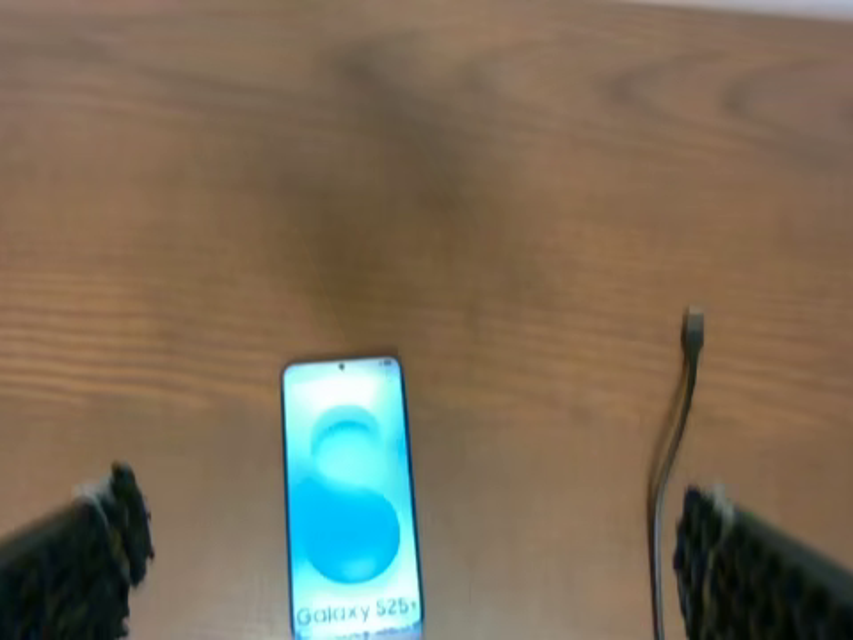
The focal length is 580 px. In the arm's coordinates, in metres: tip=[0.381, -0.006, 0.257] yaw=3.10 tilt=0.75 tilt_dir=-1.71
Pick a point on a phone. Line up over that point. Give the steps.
Phone: at (347, 459)
Where the gripper would land: (375, 500)
Offset right in the picture ≈ -0.017 m
Offset up in the picture ≈ 0.023 m
Picture right, in the arm's axes = (cos(yaw), sin(yaw)) = (cos(3.10), sin(3.10)) = (-0.999, 0.042)
Picture up, in the arm's axes = (-sin(yaw), cos(yaw)) = (-0.042, -0.999)
Move = offset right × picture right + offset up × picture up = -0.017 × (-0.999, 0.042) + 0.023 × (-0.042, -0.999) = (0.016, -0.024) m
Target = tip + move = (0.381, -0.006) + (0.016, -0.024) = (0.397, -0.030) m
Distance to move = √(0.016² + (-0.024)²) = 0.029 m
Lined up to begin with (within 0.02 m)? 0.029 ≥ 0.02, so no
